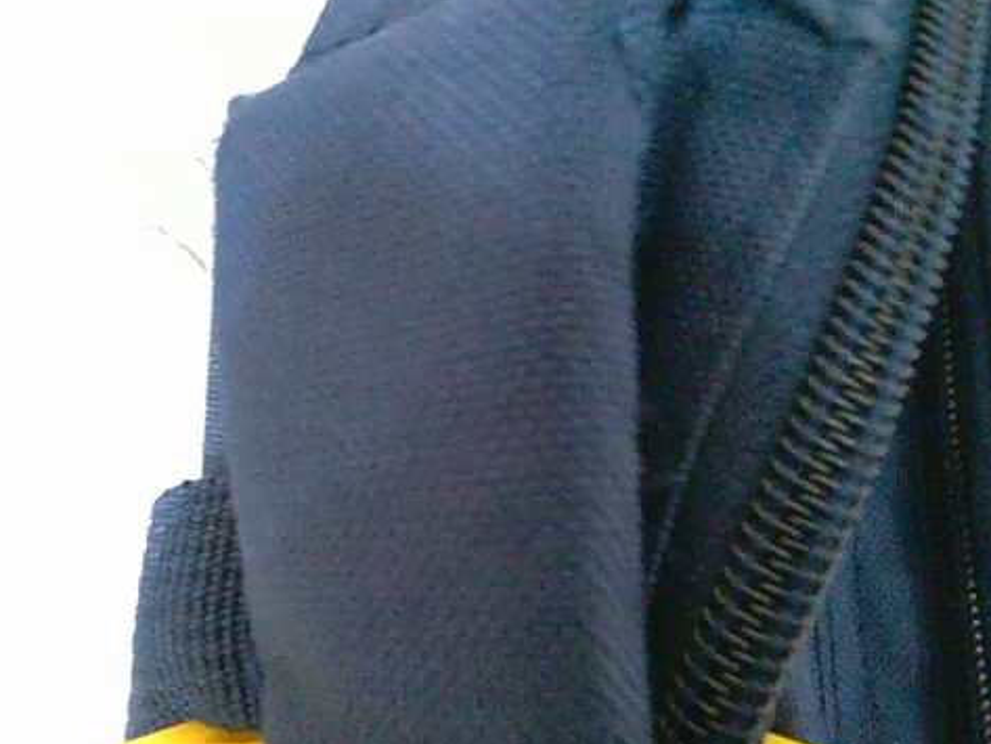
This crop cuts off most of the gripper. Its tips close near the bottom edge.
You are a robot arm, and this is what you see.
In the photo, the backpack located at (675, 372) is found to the right of the gripper.
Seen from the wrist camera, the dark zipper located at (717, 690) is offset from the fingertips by 0.7in to the right.
